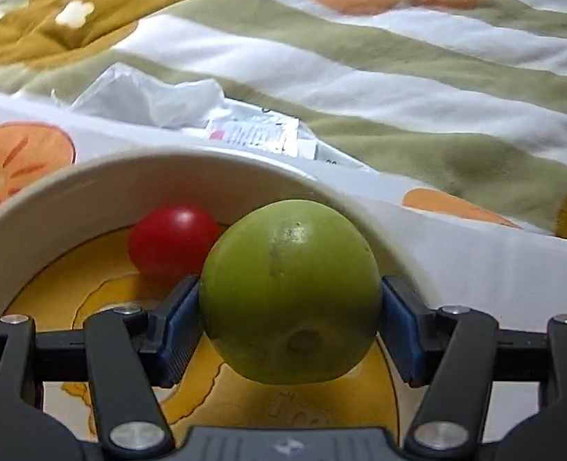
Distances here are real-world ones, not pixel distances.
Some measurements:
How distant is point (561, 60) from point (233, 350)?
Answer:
547 millimeters or so.
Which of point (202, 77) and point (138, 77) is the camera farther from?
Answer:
Point (202, 77).
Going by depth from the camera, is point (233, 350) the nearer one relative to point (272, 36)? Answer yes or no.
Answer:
Yes
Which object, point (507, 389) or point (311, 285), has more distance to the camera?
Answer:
Point (507, 389) is farther.
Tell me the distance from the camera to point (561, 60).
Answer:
Depth: 506 millimeters.
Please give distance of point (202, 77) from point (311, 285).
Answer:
About 418 millimeters.
